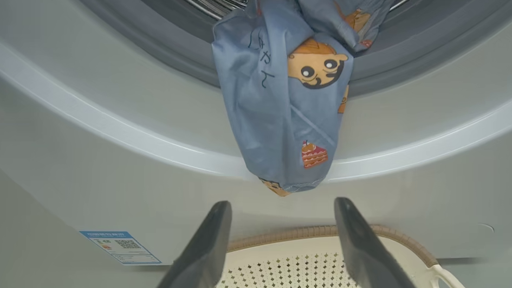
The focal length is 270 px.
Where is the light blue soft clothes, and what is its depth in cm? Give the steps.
Position in the image: (283, 115)
Edges: (213, 35), (347, 90)
Size in pixels = √((347 - 213)² + (90 - 35)²) = 145 px
Real size ≈ 10.0 cm
Distance from the camera = focal length · real size / size in pixels = 270 · 10.0 / 145 = 18.6 cm
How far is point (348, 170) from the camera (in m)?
0.242
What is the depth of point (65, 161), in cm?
24.0
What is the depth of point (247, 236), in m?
0.321
